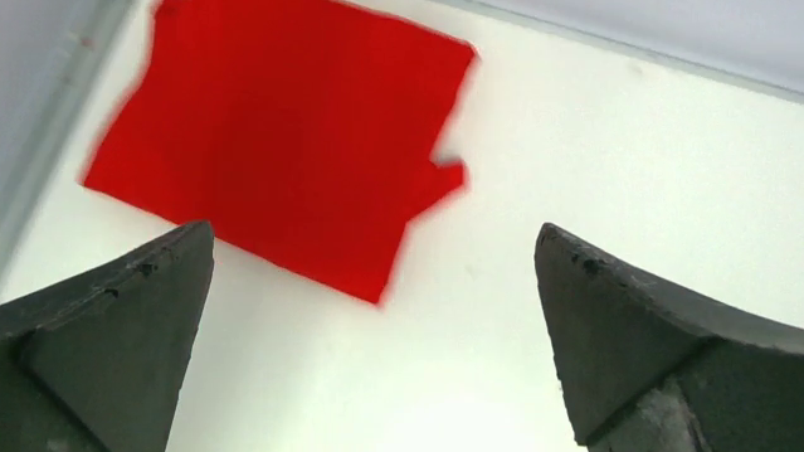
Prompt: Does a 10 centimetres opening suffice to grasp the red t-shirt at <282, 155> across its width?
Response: No.

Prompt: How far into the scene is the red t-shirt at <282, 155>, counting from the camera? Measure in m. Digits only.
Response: 0.416

